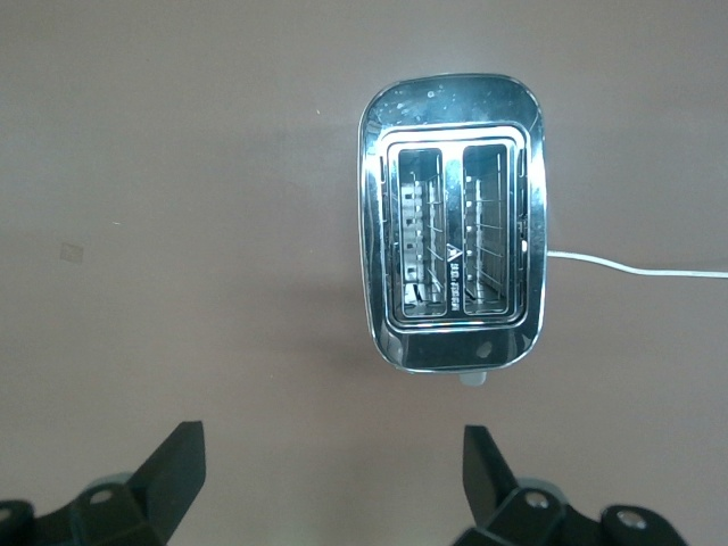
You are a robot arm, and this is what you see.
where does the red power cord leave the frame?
cord is white, exits on the right
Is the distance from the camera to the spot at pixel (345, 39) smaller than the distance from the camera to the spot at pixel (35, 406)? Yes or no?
yes
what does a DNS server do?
It translates domain names into IP addresses.
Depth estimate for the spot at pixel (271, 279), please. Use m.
approx. 0.558 m
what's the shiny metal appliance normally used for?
It's used for toasting slices of bread.
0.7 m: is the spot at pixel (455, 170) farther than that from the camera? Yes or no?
no
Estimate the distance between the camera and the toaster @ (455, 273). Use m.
approx. 0.367 m
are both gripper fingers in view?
Yes, both are visible along the bottom edge.
